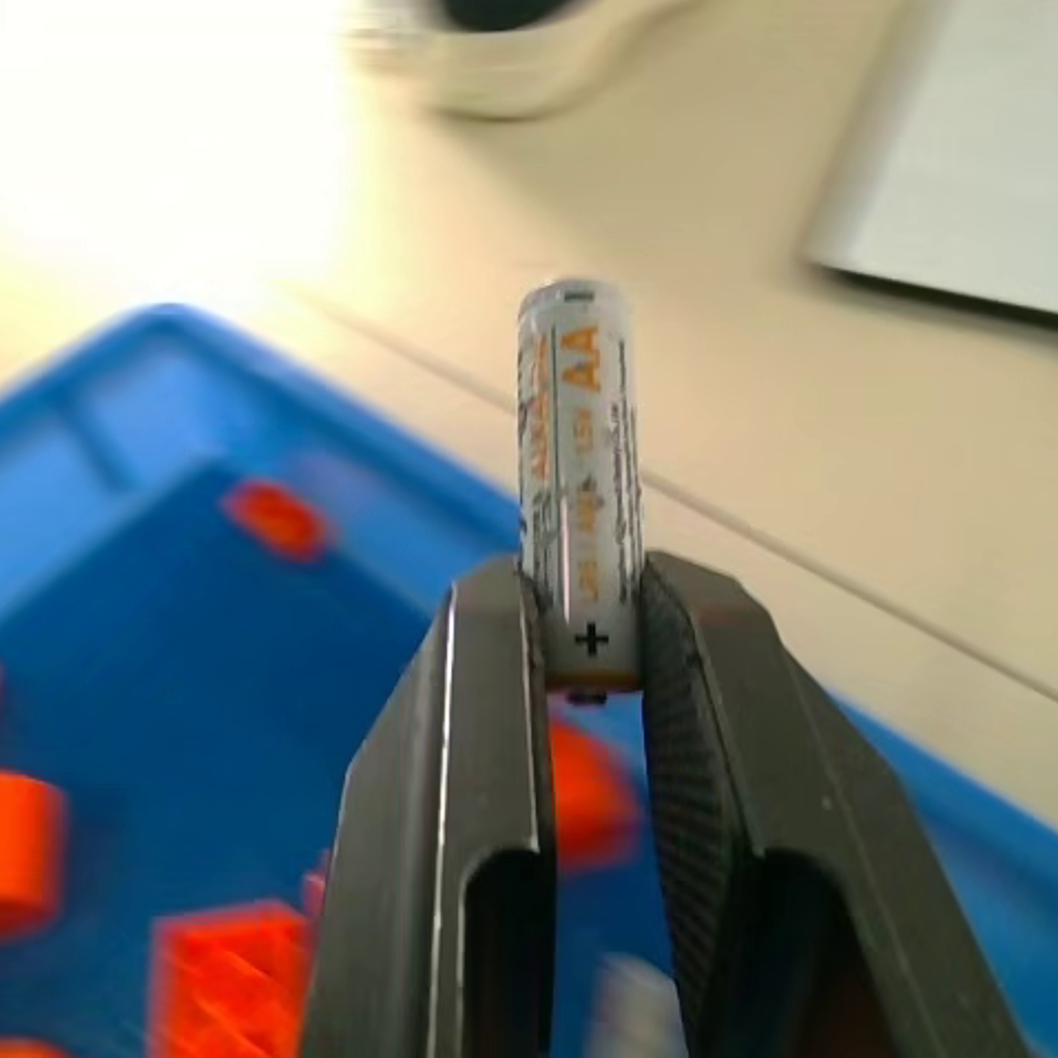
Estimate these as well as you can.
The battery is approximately 1.4 centimetres in width.
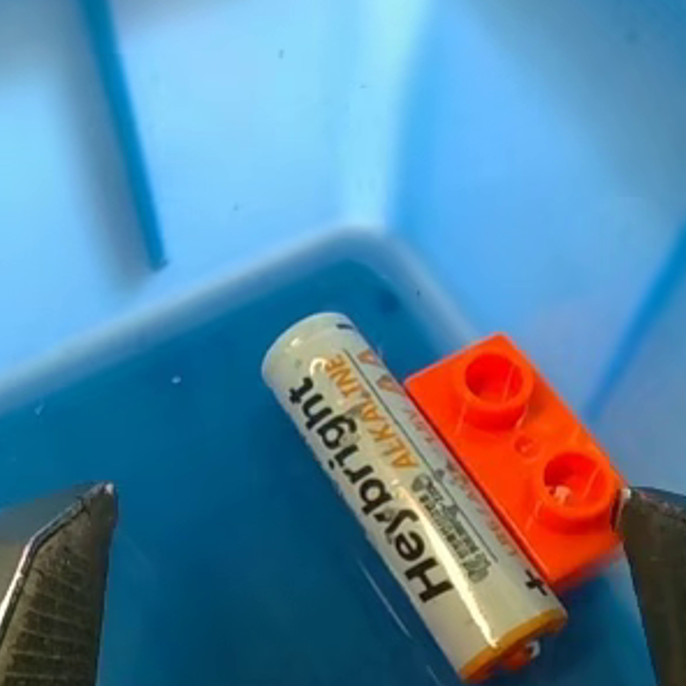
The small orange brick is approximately 1.5 centimetres in width.
